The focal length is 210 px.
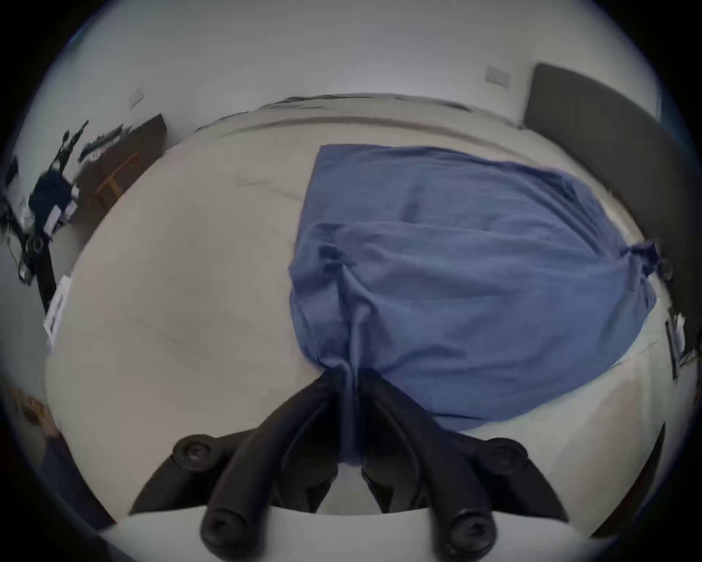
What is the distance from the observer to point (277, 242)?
16.8 cm

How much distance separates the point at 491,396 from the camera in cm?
10.4

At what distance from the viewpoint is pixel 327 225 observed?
171 mm

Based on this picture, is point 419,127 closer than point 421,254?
No

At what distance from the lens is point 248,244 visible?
170 mm

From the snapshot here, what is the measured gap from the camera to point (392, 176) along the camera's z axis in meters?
0.219

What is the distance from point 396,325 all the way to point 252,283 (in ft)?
0.353

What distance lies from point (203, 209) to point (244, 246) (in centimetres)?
12.5

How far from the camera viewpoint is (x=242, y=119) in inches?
24.40

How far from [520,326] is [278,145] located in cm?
42.8

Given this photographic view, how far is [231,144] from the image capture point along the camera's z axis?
375mm

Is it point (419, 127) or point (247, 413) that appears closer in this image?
point (247, 413)

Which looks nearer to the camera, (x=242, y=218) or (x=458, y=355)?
(x=458, y=355)

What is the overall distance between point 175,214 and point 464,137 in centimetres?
54.8

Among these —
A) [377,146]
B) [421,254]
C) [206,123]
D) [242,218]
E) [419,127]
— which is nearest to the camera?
[421,254]

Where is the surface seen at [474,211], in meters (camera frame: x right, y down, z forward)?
(0.128, -0.073, 0.184)

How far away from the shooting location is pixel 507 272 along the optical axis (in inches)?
5.42

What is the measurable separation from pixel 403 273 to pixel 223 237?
17.1 cm

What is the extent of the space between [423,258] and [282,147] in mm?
320

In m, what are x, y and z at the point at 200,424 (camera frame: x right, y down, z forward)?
(-0.097, 0.092, 0.089)

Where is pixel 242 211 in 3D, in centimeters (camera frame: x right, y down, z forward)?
(-12.0, -7.8, 20.1)

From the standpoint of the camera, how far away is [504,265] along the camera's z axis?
0.462 ft

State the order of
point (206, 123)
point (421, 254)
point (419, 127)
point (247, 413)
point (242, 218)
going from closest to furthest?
1. point (247, 413)
2. point (421, 254)
3. point (242, 218)
4. point (419, 127)
5. point (206, 123)
